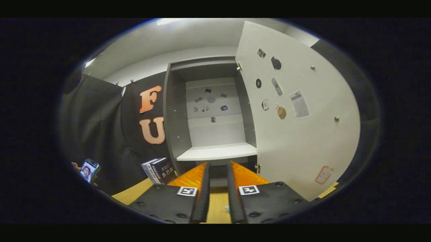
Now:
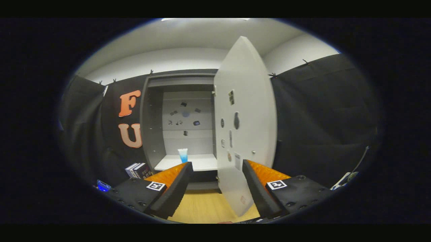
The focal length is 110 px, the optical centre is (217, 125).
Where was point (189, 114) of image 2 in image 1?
[215, 100]
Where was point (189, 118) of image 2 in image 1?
[215, 103]
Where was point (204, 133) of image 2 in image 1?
[234, 118]
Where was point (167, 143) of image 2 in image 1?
[193, 132]
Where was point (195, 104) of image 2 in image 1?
[220, 90]
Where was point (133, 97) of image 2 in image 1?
[154, 93]
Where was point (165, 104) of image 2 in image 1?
[188, 92]
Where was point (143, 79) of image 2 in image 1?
[162, 75]
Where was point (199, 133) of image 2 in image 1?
[228, 119]
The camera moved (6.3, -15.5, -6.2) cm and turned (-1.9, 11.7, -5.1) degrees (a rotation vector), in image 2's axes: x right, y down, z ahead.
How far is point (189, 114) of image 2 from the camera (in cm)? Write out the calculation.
Match in image 1: (215, 100)
Lens distortion: too large to triangulate
Estimated depth ≈ 85.2 cm
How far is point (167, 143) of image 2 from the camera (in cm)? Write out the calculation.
Match in image 1: (193, 132)
Lens distortion: too large to triangulate
Estimated depth ≈ 80.9 cm
